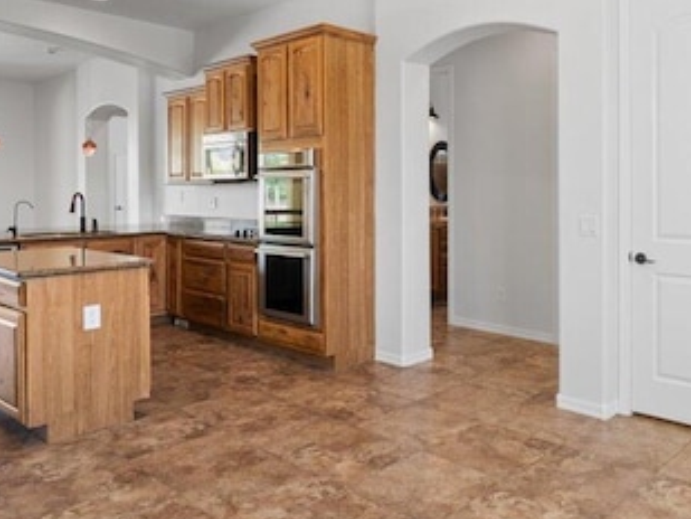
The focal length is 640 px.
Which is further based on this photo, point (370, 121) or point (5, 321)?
point (370, 121)

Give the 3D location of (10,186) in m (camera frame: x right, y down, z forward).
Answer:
(-5.40, -1.26, 11.63)

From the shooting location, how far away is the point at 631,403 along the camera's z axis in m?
3.72

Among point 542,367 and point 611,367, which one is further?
point 542,367

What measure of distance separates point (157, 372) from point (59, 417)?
53.5 inches

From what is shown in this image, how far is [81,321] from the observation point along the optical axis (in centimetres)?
399

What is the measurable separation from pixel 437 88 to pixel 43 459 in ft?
15.8

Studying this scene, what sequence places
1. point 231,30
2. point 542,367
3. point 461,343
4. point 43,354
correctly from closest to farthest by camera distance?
point 43,354 < point 542,367 < point 461,343 < point 231,30

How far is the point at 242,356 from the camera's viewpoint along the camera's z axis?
18.6 ft

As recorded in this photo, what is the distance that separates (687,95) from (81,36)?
5834 millimetres

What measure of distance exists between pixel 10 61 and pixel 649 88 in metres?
9.22

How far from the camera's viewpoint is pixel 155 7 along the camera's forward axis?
6590 millimetres

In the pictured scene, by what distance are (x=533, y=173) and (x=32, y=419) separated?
4.14m

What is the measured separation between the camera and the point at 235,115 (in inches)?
250

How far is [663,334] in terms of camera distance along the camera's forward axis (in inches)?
139

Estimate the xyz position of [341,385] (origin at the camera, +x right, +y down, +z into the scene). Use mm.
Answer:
(5, 882, 4694)

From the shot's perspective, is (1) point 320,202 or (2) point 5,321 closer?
(2) point 5,321

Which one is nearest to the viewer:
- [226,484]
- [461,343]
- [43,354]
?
[226,484]

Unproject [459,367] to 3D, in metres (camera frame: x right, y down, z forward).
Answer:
(0.90, 0.83, 4.92)

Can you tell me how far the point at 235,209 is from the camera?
7.11 metres

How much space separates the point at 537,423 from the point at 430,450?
2.35ft

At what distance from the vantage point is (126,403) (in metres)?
4.16

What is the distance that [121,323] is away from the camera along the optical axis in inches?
163
